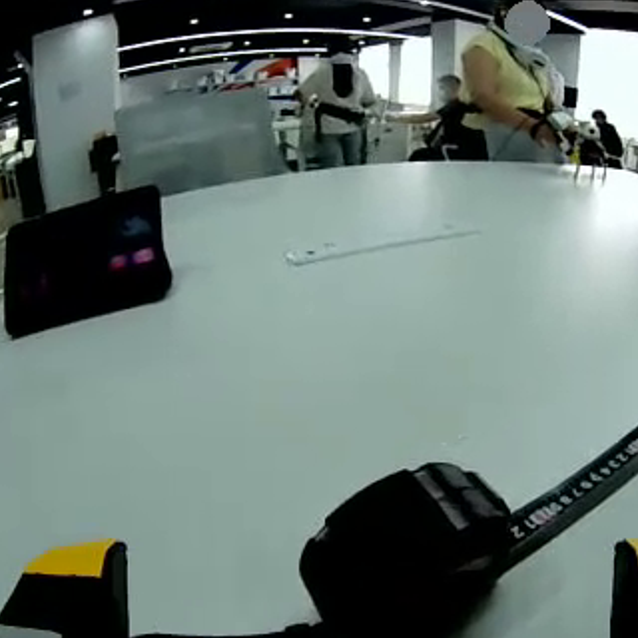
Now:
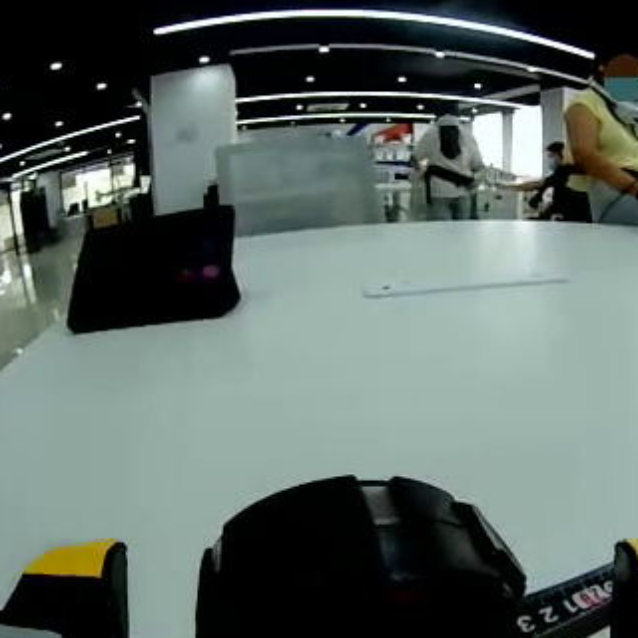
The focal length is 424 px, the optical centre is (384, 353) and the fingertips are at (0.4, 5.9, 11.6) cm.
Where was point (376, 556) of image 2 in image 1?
[444, 519]
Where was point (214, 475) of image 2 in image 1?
[192, 462]
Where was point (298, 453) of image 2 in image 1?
[265, 430]
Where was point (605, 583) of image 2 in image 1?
[550, 505]
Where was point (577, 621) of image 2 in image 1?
[537, 534]
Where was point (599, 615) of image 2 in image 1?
[552, 528]
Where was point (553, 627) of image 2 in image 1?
[522, 540]
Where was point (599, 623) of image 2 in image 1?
[553, 532]
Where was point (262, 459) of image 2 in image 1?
[233, 440]
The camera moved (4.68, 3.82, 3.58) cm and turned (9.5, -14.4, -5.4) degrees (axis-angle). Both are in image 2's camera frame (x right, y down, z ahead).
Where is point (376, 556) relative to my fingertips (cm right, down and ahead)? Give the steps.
Same point in image 1: (444, 519)
Lens distortion: significant, but it mostly cancels in the depth
With the camera's turn undone = (444, 519) rotated by (-9.5, 14.4, 5.4) degrees = (547, 634)
Disparity in x = 547 − 376 = 171 px
Pixels from centre = 547 − 384 = 163 px
Depth = (focal length × move right − pixels from centre × move ahead) / disparity = (424 × 4.68 − 163 × 3.58) / 171 = (1984.32 − 583.54) / 171 = 1400.78 / 171 = 8.2 cm
Right of the camera ≈ -0.2 cm
Down from the camera ≈ 4.3 cm
Offset = (right, down, depth) − fingertips = (-0.2, 4.3, 8.2) − (0.4, 5.9, 11.6) = (-0.6, -1.6, -3.4) cm
Between the fingers? maybe
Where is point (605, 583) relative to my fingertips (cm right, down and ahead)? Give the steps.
Same point in image 1: (550, 505)
Lens distortion: too large to triangulate
Depth by eye ≈ 13.5 cm
Right of the camera ≈ 8.9 cm
Down from the camera ≈ 9.2 cm
Offset = (right, down, depth) − fingertips = (8.9, 9.2, 13.5) − (0.4, 5.9, 11.6) = (8.5, 3.3, 1.9) cm
Between the fingers? no
